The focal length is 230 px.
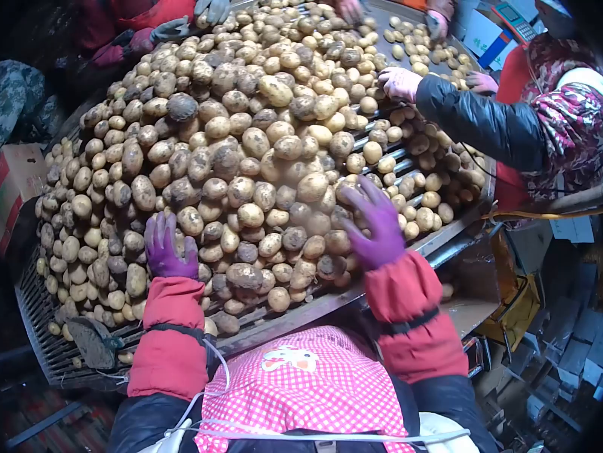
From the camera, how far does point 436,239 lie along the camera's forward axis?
1.477 ft

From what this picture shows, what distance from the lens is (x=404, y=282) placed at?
28.7cm

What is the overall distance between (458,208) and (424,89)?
289mm

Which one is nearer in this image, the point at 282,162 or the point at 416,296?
the point at 416,296

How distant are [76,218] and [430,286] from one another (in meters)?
0.727

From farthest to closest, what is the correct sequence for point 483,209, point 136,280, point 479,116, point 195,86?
point 483,209 > point 136,280 > point 195,86 > point 479,116

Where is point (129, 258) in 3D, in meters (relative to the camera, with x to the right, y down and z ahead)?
(-0.378, 0.070, 0.409)

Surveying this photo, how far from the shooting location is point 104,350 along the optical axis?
43.7cm

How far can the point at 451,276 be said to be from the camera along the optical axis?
64.9cm

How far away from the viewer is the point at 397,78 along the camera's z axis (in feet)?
1.324

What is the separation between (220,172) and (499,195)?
71.2 cm

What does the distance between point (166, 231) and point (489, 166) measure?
80.7 centimetres

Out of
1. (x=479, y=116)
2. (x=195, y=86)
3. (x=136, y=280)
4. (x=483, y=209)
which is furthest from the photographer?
(x=483, y=209)

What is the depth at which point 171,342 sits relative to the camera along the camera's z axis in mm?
295

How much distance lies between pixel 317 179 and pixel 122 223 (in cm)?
41.4

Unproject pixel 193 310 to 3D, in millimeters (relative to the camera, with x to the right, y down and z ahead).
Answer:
(-192, 150, 365)

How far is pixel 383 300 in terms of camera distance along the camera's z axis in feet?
1.028

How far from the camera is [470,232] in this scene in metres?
0.464

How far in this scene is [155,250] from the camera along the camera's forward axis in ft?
1.231

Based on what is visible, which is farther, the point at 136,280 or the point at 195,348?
the point at 136,280

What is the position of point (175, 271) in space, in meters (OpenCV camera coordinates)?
(-0.238, 0.084, 0.390)

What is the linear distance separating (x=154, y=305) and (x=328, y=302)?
0.335 metres
